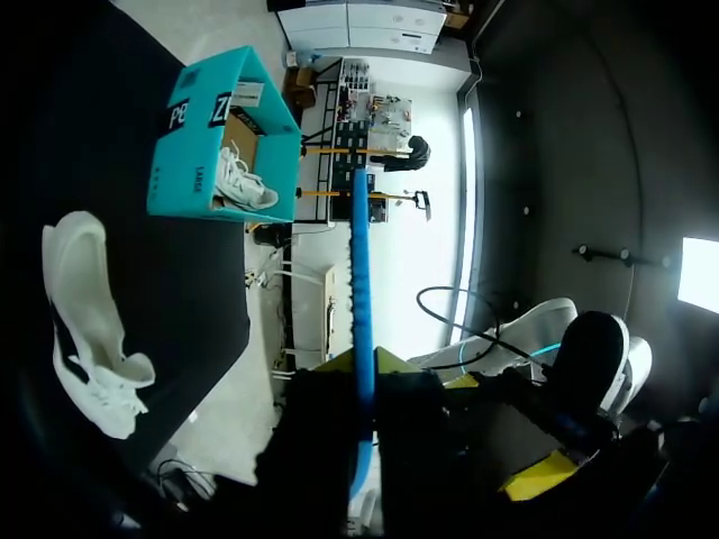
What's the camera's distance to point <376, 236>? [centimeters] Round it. 311
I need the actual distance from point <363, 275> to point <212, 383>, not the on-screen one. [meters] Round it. 0.59
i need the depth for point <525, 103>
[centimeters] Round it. 225
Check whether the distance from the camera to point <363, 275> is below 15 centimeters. yes
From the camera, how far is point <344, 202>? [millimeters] 2654
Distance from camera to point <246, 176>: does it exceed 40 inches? no
